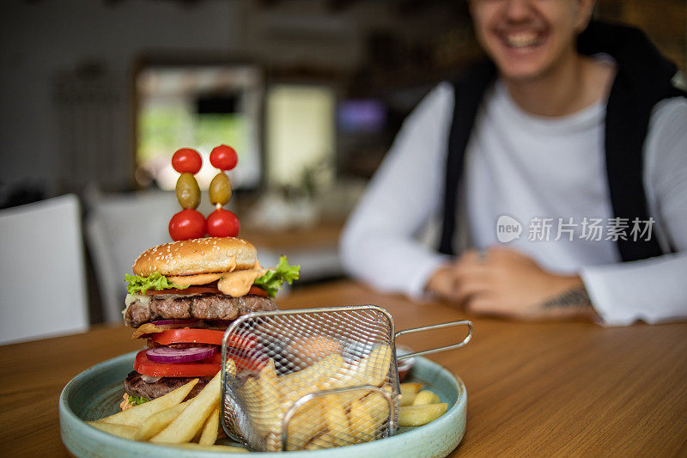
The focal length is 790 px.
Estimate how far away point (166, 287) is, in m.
0.56
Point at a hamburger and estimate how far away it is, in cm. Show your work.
Location: (191, 309)
Endpoints: (121, 406), (248, 242)
Size in pixels = √((248 − 121)² + (406 − 242)²) = 207 px
Physical size ≈ 15.0 cm
Depth = focal length × physical size ÷ size in pixels = 790 × 15.0 ÷ 207 = 57.2 cm
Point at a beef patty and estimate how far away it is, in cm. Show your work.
Location: (194, 308)
Endpoints: (125, 311), (273, 302)
Size in pixels = √((273 − 125)² + (311 − 302)²) = 148 px
Physical size ≈ 10.8 cm
Depth = focal length × physical size ÷ size in pixels = 790 × 10.8 ÷ 148 = 57.6 cm
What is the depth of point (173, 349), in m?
0.56
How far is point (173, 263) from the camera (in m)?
0.56
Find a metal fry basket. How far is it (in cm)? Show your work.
Location: (313, 377)
Endpoints: (221, 394), (469, 339)
Size in pixels = √((469 − 221)² + (394 − 339)²) = 254 px
Physical size ≈ 15.7 cm
Depth = focal length × physical size ÷ size in pixels = 790 × 15.7 ÷ 254 = 48.8 cm
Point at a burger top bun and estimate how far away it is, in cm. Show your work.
Location: (197, 257)
Endpoints: (134, 263), (256, 252)
Size in pixels = √((256 − 134)² + (263 − 252)²) = 122 px
Physical size ≈ 8.8 cm
Depth = focal length × physical size ÷ size in pixels = 790 × 8.8 ÷ 122 = 57.0 cm
